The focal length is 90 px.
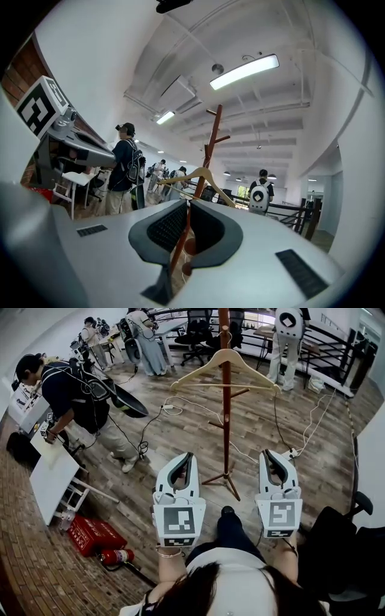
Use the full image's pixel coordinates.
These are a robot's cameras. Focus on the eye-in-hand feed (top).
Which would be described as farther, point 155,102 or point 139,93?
point 155,102

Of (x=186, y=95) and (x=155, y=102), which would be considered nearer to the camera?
(x=186, y=95)

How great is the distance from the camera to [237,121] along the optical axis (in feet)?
10.214

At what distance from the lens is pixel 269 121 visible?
8.326 feet

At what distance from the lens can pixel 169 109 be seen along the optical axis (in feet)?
7.513

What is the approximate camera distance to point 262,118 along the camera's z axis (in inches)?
99.21

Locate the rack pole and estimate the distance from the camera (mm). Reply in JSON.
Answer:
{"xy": [211, 144], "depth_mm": 485}

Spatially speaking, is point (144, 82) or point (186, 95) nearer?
point (186, 95)

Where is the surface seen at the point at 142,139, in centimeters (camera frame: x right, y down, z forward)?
(-245.7, -69.2, 411.7)

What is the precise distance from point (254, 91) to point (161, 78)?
2.327 meters

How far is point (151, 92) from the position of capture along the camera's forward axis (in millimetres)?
2369

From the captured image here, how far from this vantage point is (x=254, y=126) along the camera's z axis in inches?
118.69

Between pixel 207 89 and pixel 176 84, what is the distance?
0.962 m

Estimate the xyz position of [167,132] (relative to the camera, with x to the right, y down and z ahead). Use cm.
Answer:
(-134.6, -113.1, 466.3)

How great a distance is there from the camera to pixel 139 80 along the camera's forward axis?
1934mm

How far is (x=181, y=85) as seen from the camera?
4.890ft

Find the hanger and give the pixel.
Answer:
(203, 174)

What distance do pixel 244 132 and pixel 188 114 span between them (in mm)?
2363

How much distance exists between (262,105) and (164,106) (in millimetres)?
2652
